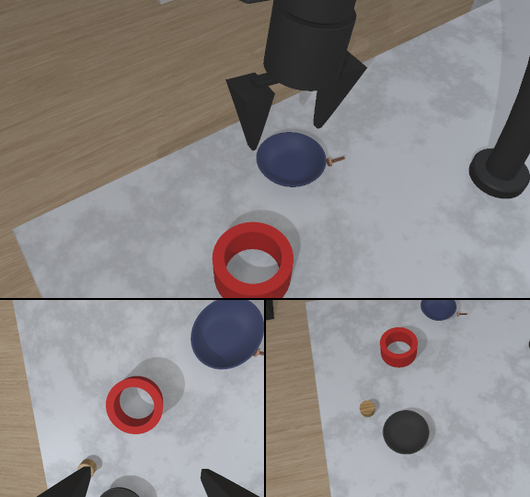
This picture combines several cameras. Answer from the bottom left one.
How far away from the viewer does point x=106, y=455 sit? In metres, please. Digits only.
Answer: 0.420
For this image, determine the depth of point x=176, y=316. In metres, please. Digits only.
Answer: 0.335
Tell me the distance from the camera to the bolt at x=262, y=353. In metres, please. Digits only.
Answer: 0.316
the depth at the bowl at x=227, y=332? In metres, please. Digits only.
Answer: 0.323
